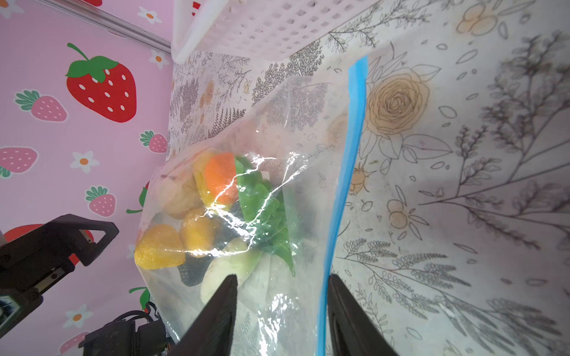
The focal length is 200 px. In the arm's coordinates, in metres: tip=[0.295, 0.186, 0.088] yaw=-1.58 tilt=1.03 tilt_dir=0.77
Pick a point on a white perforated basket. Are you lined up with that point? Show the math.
White perforated basket: at (254, 28)
Spot straight below the gripper: (362, 261)
Gap right in the picture ≈ -0.035 m
Gap up in the picture ≈ 0.163 m
Picture right, in the arm's axes = (cos(yaw), sin(yaw)) = (cos(-1.58), sin(-1.58)) = (-0.009, -1.000)
Picture up, in the arm's axes = (-sin(yaw), cos(yaw)) = (1.000, -0.009)
Move = gap right × picture right + gap up × picture up = -0.035 × (-0.009, -1.000) + 0.163 × (1.000, -0.009) = (0.163, 0.034) m
Target = tip + move = (0.295, 0.186) + (0.163, 0.034) = (0.458, 0.220) m
Distance to move = √(0.163² + 0.034²) = 0.167 m
Lined up (within 0.02 m)? 0.167 ≥ 0.02, so no
